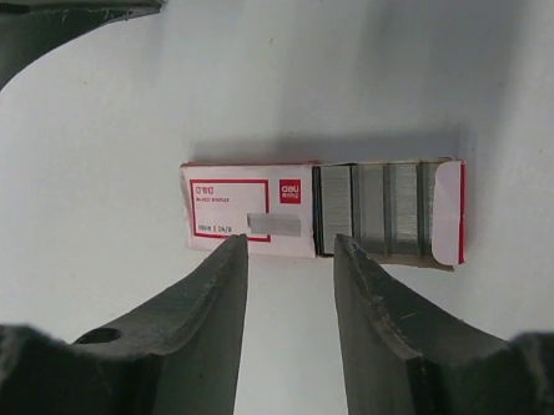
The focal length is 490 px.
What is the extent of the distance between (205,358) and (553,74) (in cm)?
14.6

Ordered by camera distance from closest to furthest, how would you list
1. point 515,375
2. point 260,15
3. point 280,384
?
point 515,375, point 260,15, point 280,384

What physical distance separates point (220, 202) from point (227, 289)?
11.6 centimetres

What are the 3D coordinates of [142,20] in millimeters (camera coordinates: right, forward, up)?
(-67, 241, 93)

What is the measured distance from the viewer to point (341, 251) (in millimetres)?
130

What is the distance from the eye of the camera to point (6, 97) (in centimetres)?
30.5

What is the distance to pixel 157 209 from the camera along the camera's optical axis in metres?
0.25

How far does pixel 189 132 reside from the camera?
9.28 inches

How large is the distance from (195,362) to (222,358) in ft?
0.09

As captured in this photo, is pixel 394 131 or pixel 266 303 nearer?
pixel 394 131

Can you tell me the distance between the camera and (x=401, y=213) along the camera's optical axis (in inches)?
7.18

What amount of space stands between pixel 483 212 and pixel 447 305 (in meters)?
0.04

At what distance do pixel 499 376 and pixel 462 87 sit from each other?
153 millimetres

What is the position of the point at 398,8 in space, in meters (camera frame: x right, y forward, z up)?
(0.046, 0.179, 0.075)

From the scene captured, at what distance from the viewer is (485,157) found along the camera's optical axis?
171mm

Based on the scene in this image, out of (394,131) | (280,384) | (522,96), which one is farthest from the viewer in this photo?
(280,384)

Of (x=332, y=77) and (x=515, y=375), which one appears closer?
(x=515, y=375)

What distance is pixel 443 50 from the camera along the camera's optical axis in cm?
17.3

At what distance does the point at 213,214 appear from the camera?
22.1 centimetres

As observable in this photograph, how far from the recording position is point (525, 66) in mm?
160

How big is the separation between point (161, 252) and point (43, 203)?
0.317 feet

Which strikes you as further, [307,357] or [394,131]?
[307,357]

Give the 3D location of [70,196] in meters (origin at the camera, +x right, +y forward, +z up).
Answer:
(-0.119, 0.285, 0.007)
